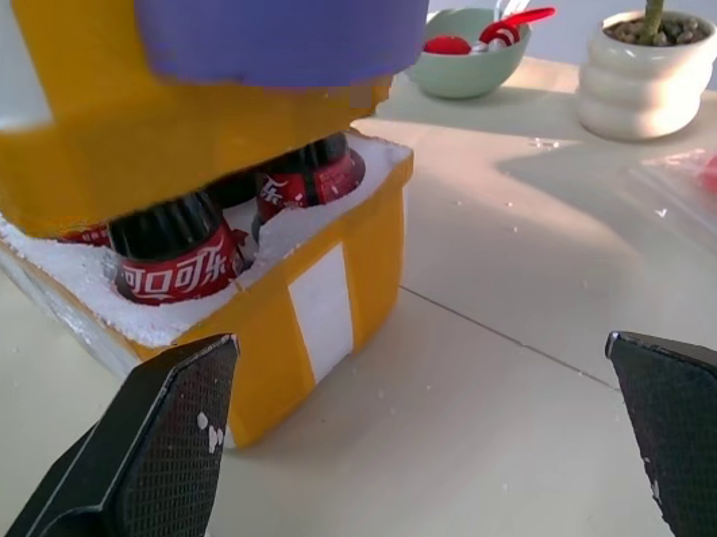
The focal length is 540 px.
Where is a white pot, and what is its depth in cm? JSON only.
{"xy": [647, 68], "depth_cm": 40.9}
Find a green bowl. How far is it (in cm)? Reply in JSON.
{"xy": [473, 61], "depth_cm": 49.1}
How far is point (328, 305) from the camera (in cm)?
26.3
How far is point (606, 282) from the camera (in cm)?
31.9
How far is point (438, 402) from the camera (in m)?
0.28
